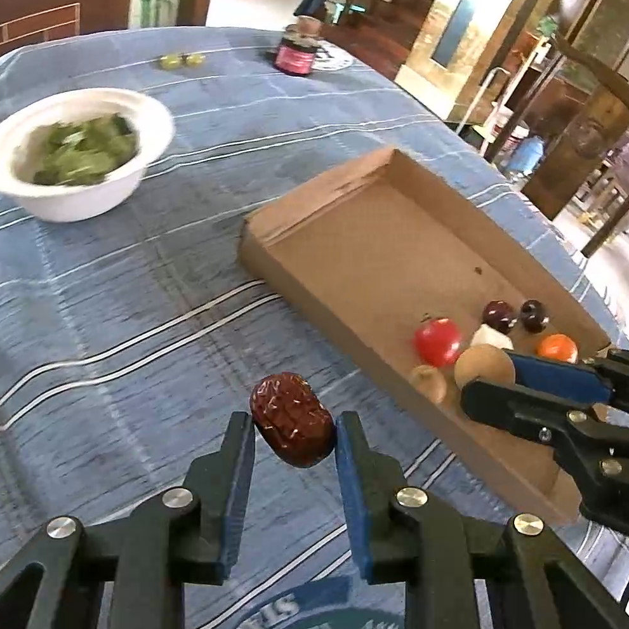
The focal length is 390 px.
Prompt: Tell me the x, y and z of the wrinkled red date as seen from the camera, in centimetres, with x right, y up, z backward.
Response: [0.0, -2.9, -11.7]

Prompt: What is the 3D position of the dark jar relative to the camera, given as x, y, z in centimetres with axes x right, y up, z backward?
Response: [0.5, 37.8, -45.1]

